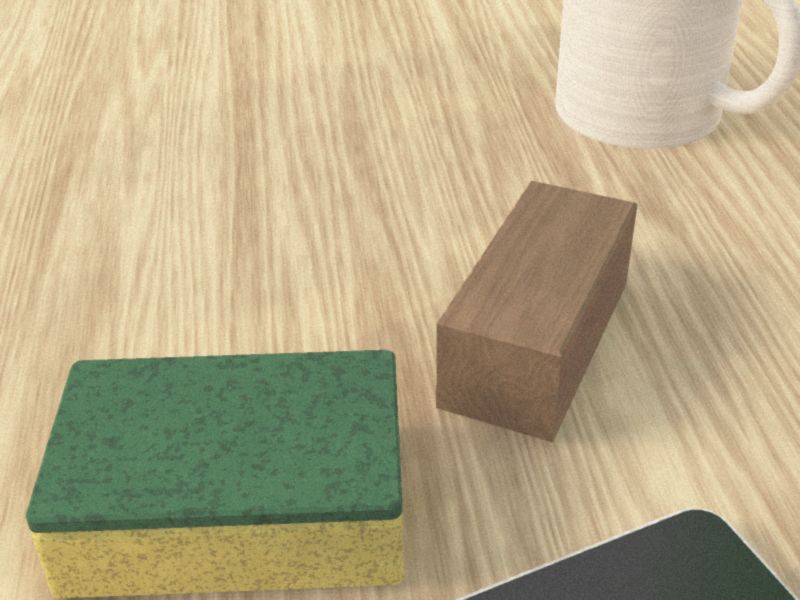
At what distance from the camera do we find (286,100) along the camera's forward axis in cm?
53.6

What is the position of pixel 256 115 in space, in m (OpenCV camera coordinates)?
(-0.069, -0.089, 0.525)

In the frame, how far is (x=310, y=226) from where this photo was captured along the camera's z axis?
0.449 meters

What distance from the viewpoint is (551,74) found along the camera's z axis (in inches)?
21.81

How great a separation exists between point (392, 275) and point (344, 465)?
137mm

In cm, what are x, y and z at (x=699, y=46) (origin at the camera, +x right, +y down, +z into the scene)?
(12.8, -10.9, 46.6)

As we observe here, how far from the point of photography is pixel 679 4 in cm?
45.2

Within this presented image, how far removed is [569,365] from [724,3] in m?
0.206

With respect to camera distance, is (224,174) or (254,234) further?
(224,174)

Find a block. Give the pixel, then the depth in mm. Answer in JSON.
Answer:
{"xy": [534, 310], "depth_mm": 341}

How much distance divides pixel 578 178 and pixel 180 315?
18.4cm

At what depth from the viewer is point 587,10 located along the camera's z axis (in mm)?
471

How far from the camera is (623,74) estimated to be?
0.475 meters

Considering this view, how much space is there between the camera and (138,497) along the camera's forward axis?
288mm

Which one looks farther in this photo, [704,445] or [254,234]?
[254,234]

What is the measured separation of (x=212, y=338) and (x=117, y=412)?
0.271ft

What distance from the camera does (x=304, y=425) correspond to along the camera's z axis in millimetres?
308

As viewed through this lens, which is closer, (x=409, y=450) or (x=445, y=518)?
(x=445, y=518)
